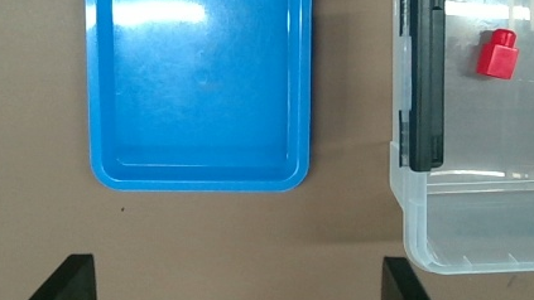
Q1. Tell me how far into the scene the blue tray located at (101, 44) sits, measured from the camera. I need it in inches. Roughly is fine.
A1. The blue tray located at (101, 44) sits about 23 in away.

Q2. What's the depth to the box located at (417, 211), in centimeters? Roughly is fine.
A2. Looks like 46 cm.

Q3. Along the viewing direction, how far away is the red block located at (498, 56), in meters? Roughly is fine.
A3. I'd estimate 0.57 m.

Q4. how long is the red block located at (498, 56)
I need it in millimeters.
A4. 59 mm end to end.

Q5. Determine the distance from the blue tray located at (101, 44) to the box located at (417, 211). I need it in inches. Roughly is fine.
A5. Estimated: 16 in.

